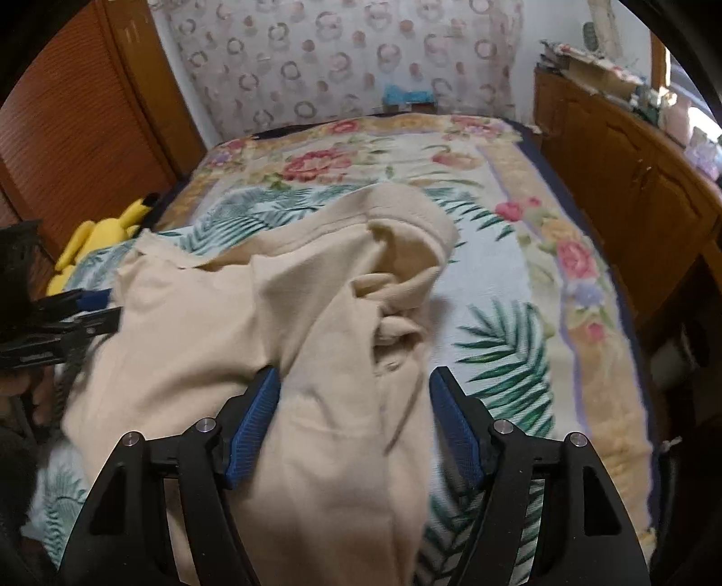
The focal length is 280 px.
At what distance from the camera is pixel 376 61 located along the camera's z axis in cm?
123.2

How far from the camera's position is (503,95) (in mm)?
1218

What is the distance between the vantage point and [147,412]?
9.1cm

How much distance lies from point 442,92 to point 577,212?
1320 mm

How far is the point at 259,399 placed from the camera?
90 millimetres

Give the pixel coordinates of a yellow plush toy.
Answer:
[98,239]

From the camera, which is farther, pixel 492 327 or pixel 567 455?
pixel 492 327

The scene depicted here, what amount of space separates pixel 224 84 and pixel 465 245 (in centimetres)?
214.5

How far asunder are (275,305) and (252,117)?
210.6 centimetres

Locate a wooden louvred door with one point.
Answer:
(67, 116)

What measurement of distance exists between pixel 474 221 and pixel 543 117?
187.1cm

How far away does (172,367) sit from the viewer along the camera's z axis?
102 mm

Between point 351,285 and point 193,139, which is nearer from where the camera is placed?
point 351,285

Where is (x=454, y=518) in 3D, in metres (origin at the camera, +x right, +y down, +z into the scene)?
(0.042, 0.091, 0.083)

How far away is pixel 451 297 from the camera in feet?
0.478

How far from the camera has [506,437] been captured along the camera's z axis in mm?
66

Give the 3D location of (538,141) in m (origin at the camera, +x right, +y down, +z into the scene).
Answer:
(1.192, -1.016, 1.275)

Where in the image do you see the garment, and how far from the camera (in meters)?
(252,324), 0.115 meters

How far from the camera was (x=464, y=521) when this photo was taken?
3.17 inches

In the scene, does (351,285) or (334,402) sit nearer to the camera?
(334,402)
